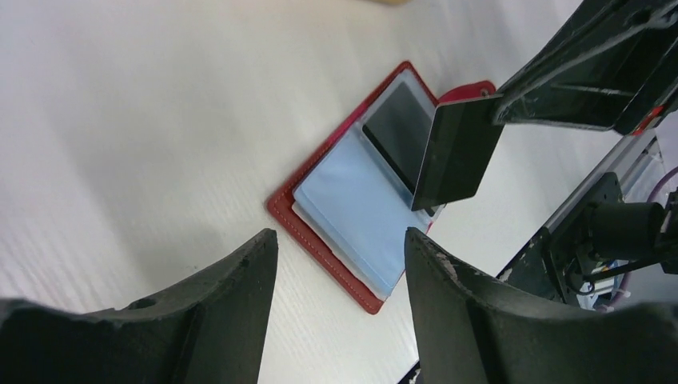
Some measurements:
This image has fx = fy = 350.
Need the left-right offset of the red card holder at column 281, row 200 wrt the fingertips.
Left: 3.4 centimeters.
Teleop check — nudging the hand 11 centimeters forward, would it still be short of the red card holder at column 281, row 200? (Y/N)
N.
